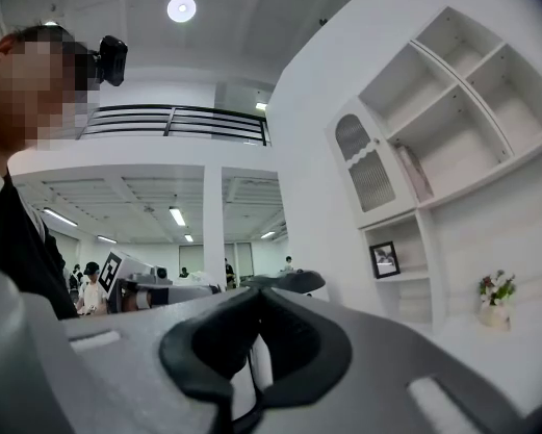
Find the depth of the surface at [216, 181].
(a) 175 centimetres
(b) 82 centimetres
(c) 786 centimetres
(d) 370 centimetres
a
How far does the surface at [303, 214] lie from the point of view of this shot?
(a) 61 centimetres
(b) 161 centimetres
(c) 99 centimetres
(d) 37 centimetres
b
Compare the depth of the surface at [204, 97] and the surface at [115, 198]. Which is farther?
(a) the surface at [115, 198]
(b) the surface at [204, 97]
b
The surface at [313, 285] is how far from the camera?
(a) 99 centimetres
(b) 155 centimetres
a
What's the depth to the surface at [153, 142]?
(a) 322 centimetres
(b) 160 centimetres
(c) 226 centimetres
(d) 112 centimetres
b
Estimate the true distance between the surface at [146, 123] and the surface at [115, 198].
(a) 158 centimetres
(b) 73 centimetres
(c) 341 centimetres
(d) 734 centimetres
a
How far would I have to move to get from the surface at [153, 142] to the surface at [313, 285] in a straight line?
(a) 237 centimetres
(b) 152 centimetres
a
